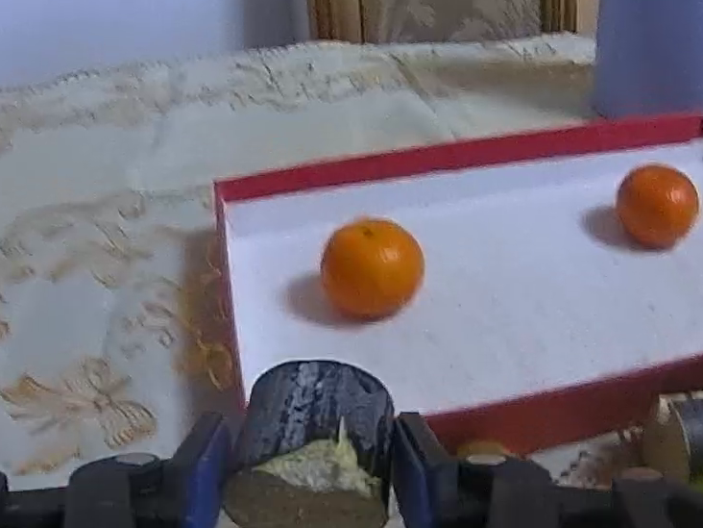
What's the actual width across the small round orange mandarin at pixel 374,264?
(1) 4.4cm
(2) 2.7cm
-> 1
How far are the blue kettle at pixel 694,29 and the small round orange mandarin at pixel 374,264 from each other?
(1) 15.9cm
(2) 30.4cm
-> 2
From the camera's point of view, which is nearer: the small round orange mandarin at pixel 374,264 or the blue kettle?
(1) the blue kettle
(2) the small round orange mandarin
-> 2
